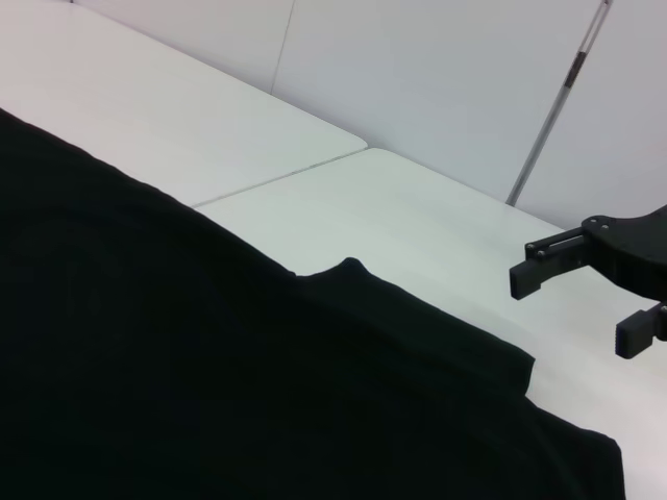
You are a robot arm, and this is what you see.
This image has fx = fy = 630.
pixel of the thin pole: (574, 72)
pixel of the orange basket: Orange basket not visible.
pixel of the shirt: (208, 366)
